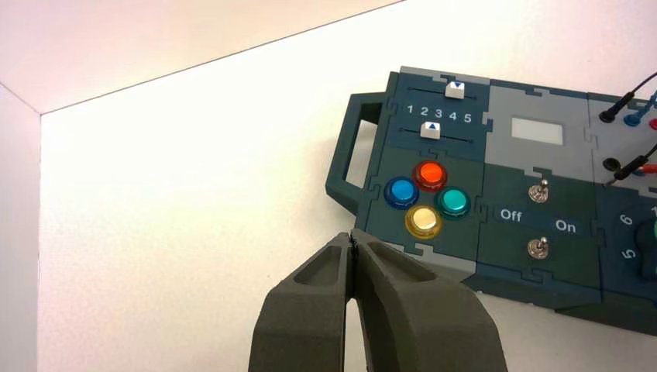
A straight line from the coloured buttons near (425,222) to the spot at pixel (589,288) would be 14.0 centimetres long.
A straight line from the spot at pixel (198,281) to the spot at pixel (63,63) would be 35.9 centimetres long.
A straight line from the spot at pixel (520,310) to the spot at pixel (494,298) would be 2.7 centimetres long.
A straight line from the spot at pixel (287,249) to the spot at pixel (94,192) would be 27.6 centimetres long.
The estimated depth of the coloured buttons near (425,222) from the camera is 29.5 centimetres.
